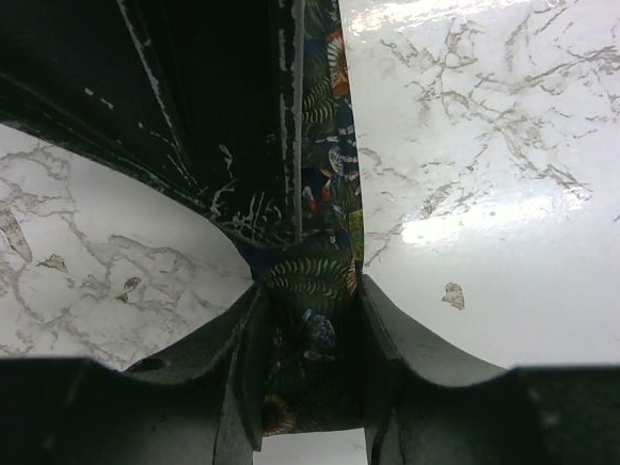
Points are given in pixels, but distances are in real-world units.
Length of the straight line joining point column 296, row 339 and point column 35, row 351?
The distance is about 4.6 inches.
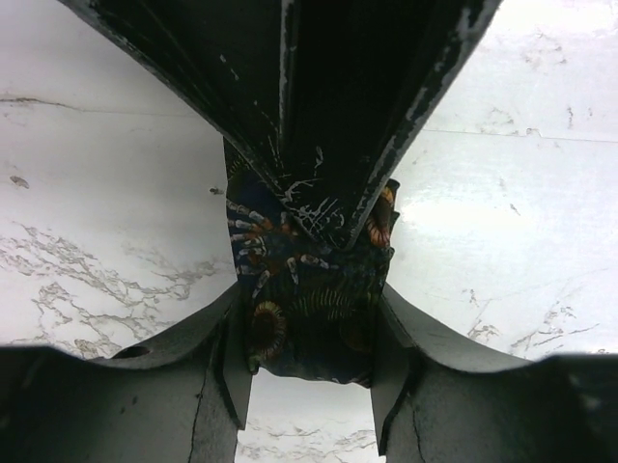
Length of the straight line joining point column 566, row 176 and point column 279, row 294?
The distance is about 4.3 inches.
